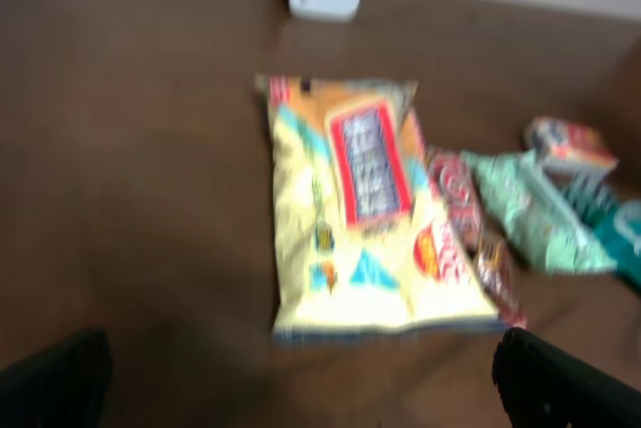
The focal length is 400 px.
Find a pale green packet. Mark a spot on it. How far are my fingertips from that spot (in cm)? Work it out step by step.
Where the fingertips would meet: at (295, 349), depth ≈ 9.5 cm
Pale green packet: at (550, 238), depth ≈ 28.4 cm
Forward = object depth − fingertip depth = 28.4 − 9.5 = 18.9 cm
Right of the fingertips ≈ 18.2 cm
Down from the fingertips ≈ -1.3 cm
Total distance = √(forward² + right² + down²) = √(18.9² + 18.2² + (-1.3)²) = 26.3 cm
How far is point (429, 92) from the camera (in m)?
0.42
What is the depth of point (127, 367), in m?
0.19
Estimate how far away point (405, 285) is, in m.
0.22
